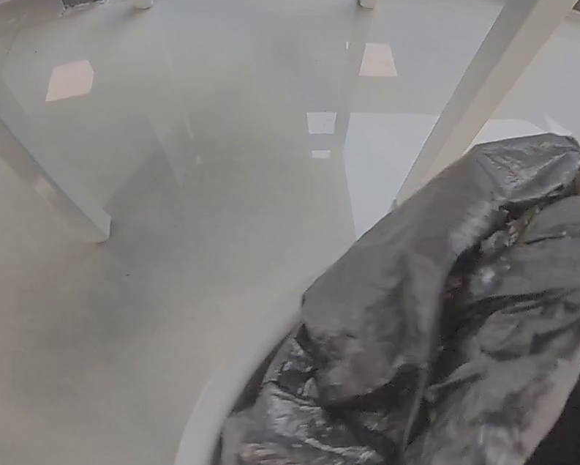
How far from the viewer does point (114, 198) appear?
42.3 cm

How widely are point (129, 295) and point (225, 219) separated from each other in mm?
123

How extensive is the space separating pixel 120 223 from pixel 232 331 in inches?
6.65

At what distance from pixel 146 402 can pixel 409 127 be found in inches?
16.76

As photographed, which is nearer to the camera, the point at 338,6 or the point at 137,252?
the point at 137,252

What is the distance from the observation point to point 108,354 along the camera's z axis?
0.358m

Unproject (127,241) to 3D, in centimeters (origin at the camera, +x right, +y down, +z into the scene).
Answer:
(-17.0, 0.5, 40.4)

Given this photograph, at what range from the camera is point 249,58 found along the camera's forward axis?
1.651 feet

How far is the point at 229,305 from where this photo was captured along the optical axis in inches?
14.78

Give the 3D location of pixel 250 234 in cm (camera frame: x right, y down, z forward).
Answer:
(-4.1, 0.2, 40.5)

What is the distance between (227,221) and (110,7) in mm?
422

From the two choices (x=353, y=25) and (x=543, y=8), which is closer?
(x=543, y=8)

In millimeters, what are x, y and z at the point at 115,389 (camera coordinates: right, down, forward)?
(-173, 140, 344)

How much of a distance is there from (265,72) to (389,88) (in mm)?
161

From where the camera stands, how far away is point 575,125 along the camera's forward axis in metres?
0.495

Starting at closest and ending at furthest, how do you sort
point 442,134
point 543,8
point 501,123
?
point 543,8, point 442,134, point 501,123

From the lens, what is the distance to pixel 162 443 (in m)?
0.323

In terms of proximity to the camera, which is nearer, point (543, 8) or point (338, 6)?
point (543, 8)

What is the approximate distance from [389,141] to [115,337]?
0.370 metres

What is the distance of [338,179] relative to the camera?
0.433 m

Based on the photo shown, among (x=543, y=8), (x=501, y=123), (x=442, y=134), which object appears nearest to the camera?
(x=543, y=8)

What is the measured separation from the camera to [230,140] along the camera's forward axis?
451 mm

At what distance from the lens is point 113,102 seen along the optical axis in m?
0.475
